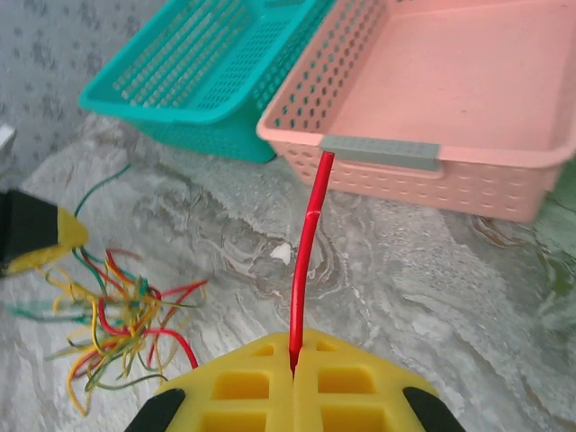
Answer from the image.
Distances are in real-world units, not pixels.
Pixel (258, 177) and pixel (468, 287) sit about 22 centimeters from each other.
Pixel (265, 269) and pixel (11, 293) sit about 35 centimeters from each other.
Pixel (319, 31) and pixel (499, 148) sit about 19 centimeters from each other.
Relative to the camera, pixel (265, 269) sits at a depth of 31 centimeters.
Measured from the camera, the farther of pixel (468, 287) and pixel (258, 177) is pixel (258, 177).
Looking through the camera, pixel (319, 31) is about 32 centimeters away.
